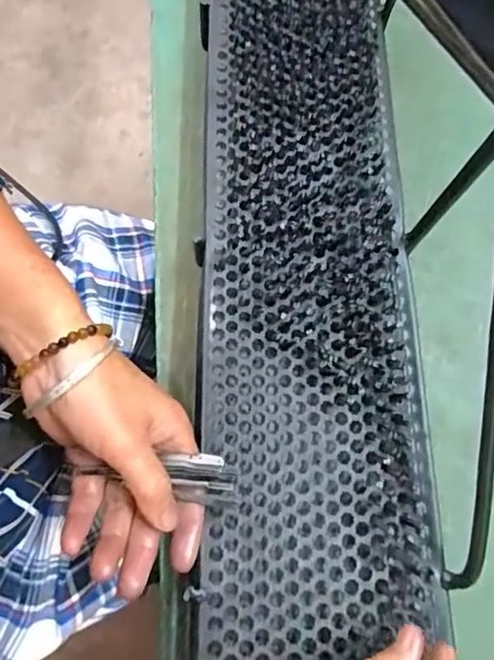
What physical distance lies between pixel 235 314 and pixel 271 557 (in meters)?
0.149

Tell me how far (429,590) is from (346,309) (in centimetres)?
17.1

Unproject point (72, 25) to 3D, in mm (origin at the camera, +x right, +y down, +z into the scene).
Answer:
(-414, -721, 1254)

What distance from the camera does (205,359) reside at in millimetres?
380

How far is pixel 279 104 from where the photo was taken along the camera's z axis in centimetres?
41.2

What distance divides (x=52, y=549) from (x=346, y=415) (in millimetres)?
227

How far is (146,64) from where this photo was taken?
1.175 metres

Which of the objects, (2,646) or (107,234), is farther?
(107,234)

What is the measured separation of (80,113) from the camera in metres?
1.149

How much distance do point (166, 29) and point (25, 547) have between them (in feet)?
1.491

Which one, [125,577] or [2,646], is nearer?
[125,577]

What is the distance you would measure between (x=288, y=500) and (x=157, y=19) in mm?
445

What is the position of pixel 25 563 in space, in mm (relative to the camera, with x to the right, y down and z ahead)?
(-152, 155, 414)

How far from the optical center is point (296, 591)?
1.166 ft

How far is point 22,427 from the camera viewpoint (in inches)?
15.43

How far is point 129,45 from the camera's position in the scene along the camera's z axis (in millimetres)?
1183

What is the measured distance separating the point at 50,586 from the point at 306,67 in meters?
0.417

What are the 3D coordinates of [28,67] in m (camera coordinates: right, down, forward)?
(-0.489, -0.590, 1.198)

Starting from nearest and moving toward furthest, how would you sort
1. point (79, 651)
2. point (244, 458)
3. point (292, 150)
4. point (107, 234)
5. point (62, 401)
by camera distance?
1. point (62, 401)
2. point (244, 458)
3. point (292, 150)
4. point (107, 234)
5. point (79, 651)

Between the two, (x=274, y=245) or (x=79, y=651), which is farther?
(x=79, y=651)

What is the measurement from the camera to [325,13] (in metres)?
0.433

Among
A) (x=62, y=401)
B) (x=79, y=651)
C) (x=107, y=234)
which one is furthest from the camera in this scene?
(x=79, y=651)

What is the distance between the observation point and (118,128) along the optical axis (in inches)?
47.23
